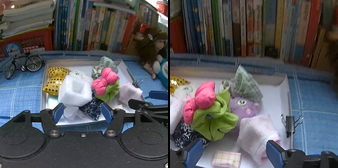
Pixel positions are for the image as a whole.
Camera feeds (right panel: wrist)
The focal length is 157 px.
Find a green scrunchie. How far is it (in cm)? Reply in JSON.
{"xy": [216, 119], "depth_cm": 22.8}
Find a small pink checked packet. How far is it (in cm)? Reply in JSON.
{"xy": [226, 158], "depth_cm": 23.7}
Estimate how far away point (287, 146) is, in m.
0.239
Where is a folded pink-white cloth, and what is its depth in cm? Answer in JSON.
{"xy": [256, 134], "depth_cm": 21.2}
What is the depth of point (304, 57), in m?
0.410
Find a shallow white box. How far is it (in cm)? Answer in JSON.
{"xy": [282, 96], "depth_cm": 32.4}
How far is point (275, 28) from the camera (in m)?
0.388
